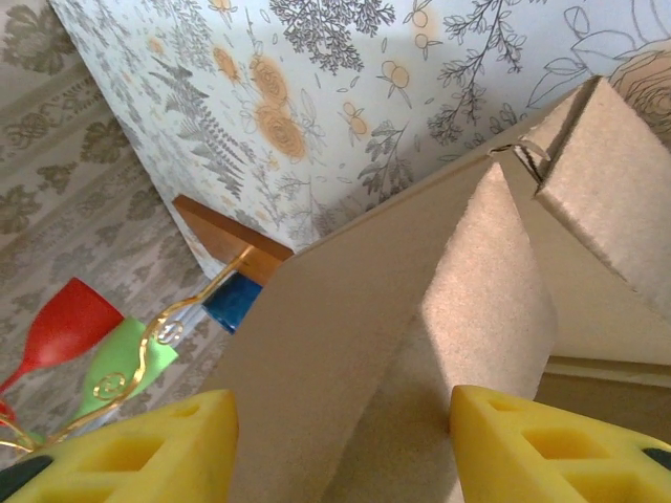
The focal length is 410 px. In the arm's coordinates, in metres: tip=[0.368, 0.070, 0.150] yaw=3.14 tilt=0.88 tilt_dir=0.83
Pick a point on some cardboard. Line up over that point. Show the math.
Cardboard: at (453, 285)
Going straight down, the gripper lands at: (401, 329)
Error right in the picture: about 0.004 m
Error up in the picture: about -0.001 m
Picture right, in the arm's axes = (cos(yaw), sin(yaw)) = (cos(3.14), sin(3.14)) = (-1.000, 0.002)
Picture up, in the arm's axes = (-sin(yaw), cos(yaw)) = (-0.002, -1.000)
Move = error right * picture right + error up * picture up = 0.004 * (-1.000, 0.002) + (-0.001) * (-0.002, -1.000) = (-0.004, 0.001) m
New position = tip + move = (0.368, 0.070) + (-0.004, 0.001) = (0.364, 0.071) m
Length of the move = sqrt((-0.004)^2 + 0.001^2) = 0.004 m
Lined up to begin with (within 0.02 m)? 0.004 < 0.02, so yes
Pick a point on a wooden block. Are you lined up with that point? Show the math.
Wooden block: at (224, 238)
Going straight down, the gripper lands at: (401, 329)
Error right in the picture: about -0.272 m
Error up in the picture: about -0.337 m, after correcting for the viewing angle (in raw pixels, the point is above the landing spot)
Picture right, in the arm's axes = (cos(yaw), sin(yaw)) = (cos(3.14), sin(3.14)) = (-1.000, 0.002)
Picture up, in the arm's axes = (-sin(yaw), cos(yaw)) = (-0.002, -1.000)
Move = error right * picture right + error up * picture up = -0.272 * (-1.000, 0.002) + (-0.337) * (-0.002, -1.000) = (0.273, 0.336) m
New position = tip + move = (0.368, 0.070) + (0.273, 0.336) = (0.641, 0.406) m
Length of the move = sqrt(0.273^2 + 0.336^2) = 0.433 m
Lined up (within 0.02 m)? 0.433 >= 0.02, so no
